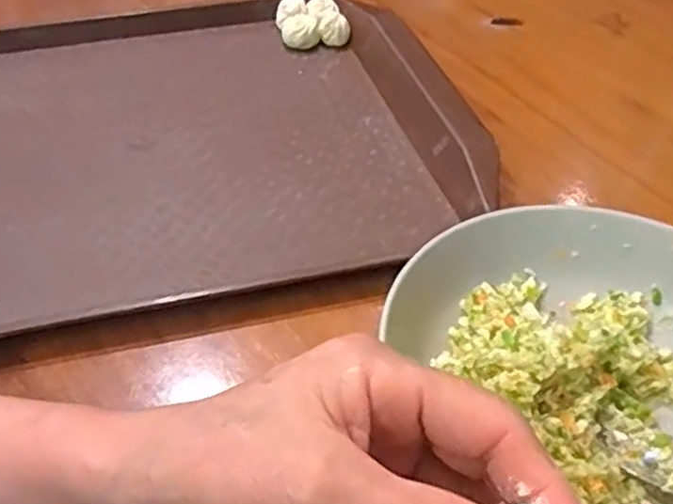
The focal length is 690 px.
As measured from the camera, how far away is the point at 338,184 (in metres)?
0.450

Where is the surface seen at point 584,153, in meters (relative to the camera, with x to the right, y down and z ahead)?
(0.172, -0.069, 0.525)

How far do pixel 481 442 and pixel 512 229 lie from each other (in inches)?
7.31

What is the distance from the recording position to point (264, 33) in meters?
0.568

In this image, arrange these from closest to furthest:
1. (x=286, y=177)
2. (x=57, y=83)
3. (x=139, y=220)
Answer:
(x=139, y=220), (x=286, y=177), (x=57, y=83)

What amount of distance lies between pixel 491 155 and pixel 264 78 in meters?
0.177

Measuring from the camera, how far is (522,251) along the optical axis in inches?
14.94

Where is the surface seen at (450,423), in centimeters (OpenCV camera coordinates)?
(3.2, 5.0, 20.8)

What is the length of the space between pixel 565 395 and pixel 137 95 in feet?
1.111

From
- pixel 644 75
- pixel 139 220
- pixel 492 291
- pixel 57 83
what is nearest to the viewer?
pixel 492 291

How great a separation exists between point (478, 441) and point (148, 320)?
20.4 centimetres

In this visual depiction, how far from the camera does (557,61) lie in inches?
23.02

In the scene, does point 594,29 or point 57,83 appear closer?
point 57,83

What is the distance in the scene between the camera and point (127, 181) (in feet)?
1.398

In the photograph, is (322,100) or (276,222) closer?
(276,222)

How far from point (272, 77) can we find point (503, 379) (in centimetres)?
30.6

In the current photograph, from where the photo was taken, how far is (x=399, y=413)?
0.206 m

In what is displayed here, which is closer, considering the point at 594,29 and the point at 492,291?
the point at 492,291

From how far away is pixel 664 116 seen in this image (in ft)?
1.851

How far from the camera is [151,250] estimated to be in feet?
1.277

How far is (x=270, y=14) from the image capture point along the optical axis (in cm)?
57.9

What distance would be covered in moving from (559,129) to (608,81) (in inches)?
2.98

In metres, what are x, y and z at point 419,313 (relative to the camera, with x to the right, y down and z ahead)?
(0.038, 0.030, 0.342)
